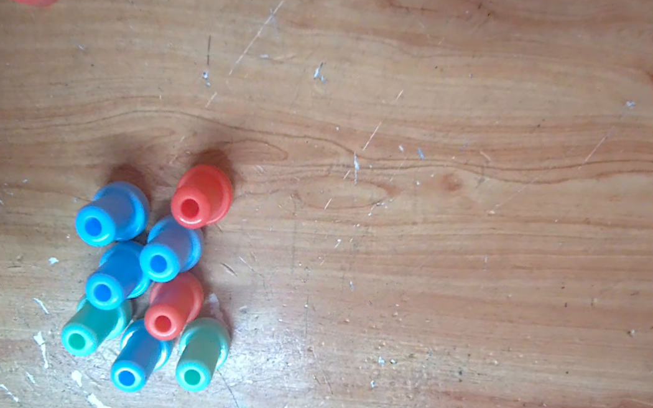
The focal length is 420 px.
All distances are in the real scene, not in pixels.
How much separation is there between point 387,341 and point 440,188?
0.081 metres

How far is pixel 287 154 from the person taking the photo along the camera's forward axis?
0.668ft

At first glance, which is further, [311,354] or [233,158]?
[311,354]

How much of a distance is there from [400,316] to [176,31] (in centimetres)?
16.9

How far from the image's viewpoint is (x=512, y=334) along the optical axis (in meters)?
0.228

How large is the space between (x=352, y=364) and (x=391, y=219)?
0.079 m

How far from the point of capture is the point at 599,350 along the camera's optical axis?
233mm

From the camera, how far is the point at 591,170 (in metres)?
0.213

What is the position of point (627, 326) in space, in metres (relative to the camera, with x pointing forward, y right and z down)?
(0.231, 0.158, 0.062)

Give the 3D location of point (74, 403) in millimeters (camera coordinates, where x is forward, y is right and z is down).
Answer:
(223, -147, 108)

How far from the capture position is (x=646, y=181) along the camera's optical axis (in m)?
0.216

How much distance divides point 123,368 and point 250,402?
0.254ft

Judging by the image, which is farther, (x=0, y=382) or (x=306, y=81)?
(x=0, y=382)

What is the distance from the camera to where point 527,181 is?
8.37 inches

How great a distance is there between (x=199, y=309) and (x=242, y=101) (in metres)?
0.097

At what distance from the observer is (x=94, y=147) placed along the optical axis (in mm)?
197

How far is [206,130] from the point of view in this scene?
19.9 centimetres

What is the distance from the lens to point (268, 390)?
0.227m

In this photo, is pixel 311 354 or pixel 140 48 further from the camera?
pixel 311 354

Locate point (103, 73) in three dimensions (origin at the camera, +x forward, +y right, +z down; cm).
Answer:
(19.2, -10.3, -5.6)

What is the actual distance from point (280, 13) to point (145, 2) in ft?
0.195
